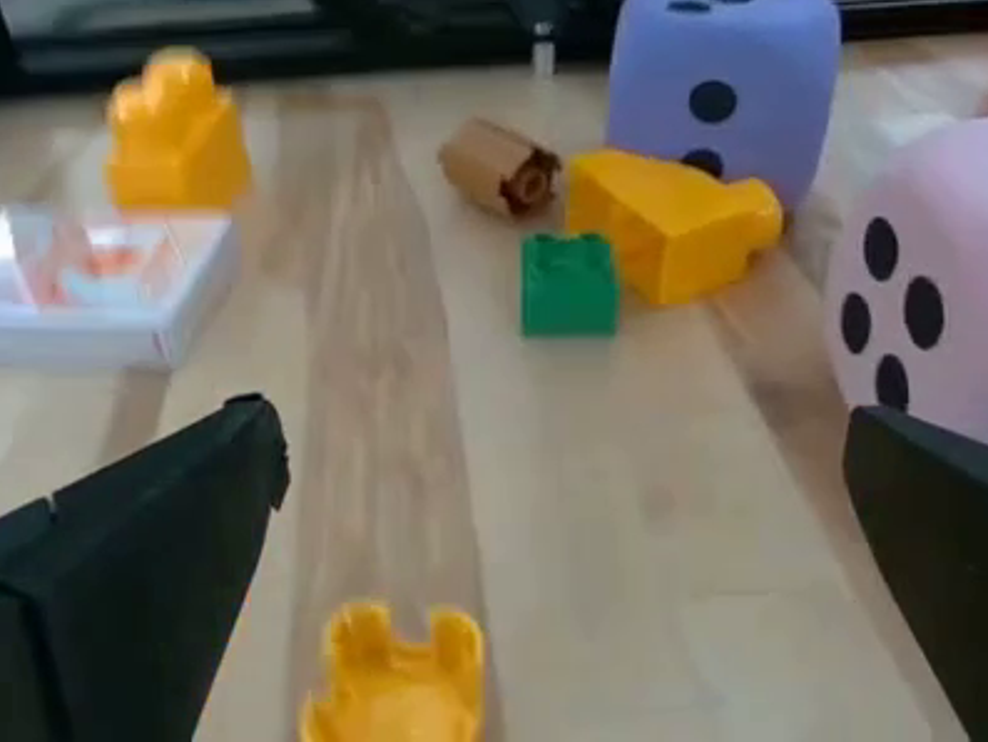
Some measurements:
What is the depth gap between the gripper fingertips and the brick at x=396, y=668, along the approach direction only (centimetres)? Something like 3.5 cm.
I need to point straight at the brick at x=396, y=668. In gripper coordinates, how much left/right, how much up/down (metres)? It's 0.030 m left and 0.076 m down.
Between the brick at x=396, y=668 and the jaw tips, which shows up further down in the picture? The brick at x=396, y=668 is further down in the picture.
